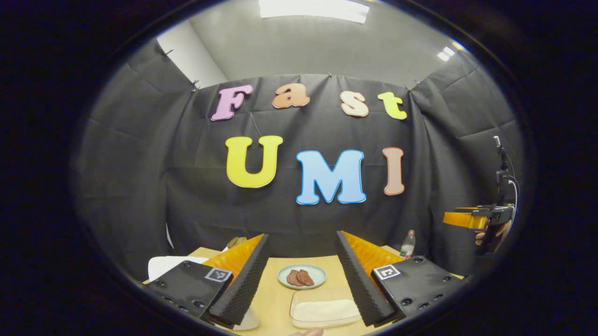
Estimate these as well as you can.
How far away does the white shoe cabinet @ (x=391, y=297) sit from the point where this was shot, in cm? not in this picture
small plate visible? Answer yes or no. yes
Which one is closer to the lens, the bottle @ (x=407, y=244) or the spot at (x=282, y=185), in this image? the bottle @ (x=407, y=244)
